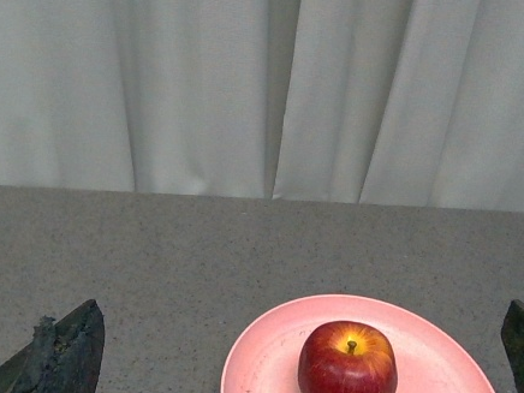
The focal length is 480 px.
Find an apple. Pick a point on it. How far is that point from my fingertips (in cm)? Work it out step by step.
Where the fingertips would meet: pixel (302, 315), depth ≈ 10.2 cm
Apple: pixel (346, 364), depth ≈ 35.2 cm
Forward = object depth − fingertip depth = 35.2 − 10.2 = 25.0 cm
Right of the fingertips ≈ 5.8 cm
Down from the fingertips ≈ 8.2 cm
Distance = √(forward² + right² + down²) = √(25.0² + 5.8² + 8.2²) = 26.9 cm
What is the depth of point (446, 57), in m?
0.57
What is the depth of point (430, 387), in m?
0.42
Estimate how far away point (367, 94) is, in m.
0.62
